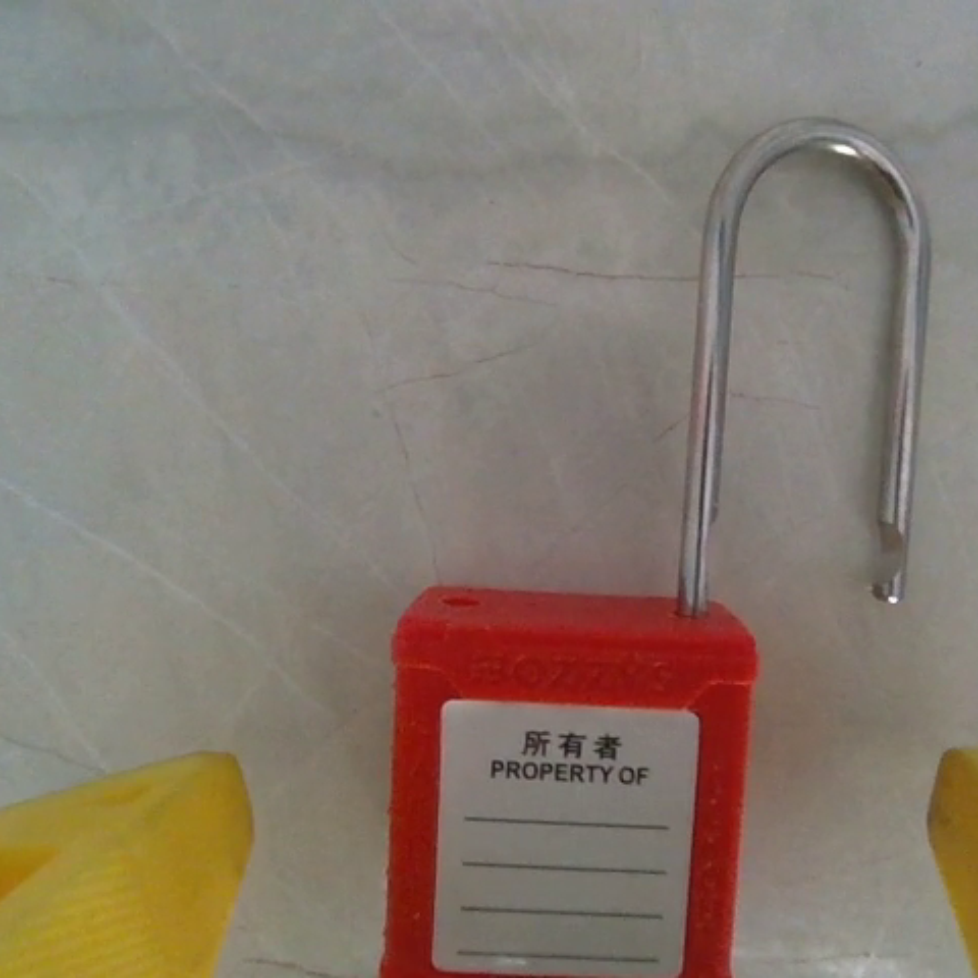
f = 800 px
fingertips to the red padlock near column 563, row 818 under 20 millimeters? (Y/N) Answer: Y
